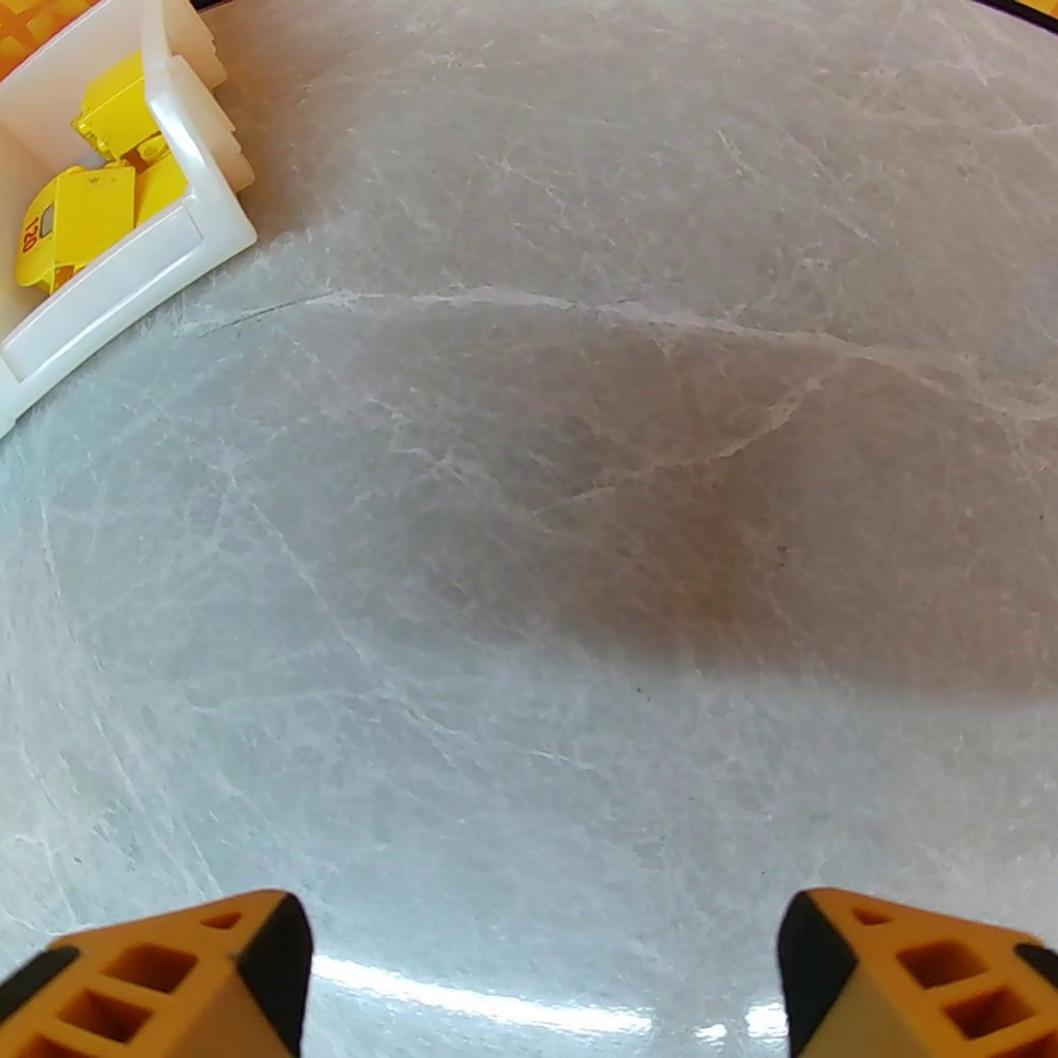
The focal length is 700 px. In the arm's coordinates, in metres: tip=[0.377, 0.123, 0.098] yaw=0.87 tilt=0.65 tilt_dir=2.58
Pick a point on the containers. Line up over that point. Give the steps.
Containers: pixel (109, 301)
Where the gripper would land: (575, 802)
Gap right in the picture ≈ -0.150 m
Gap up in the picture ≈ 0.155 m
Picture right, in the arm's axes = (cos(yaw), sin(yaw)) = (cos(0.87), sin(0.87)) = (0.645, 0.764)
Picture up, in the arm's axes = (-sin(yaw), cos(yaw)) = (-0.764, 0.645)
Move = gap right × picture right + gap up × picture up = -0.150 × (0.645, 0.764) + 0.155 × (-0.764, 0.645) = (-0.215, -0.015) m
Goal = tip + move = (0.377, 0.123) + (-0.215, -0.015) = (0.162, 0.108) m
Distance to move = √((-0.215)² + (-0.015)²) = 0.216 m
Lined up to begin with (within 0.02 m)? 0.216 ≥ 0.02, so no
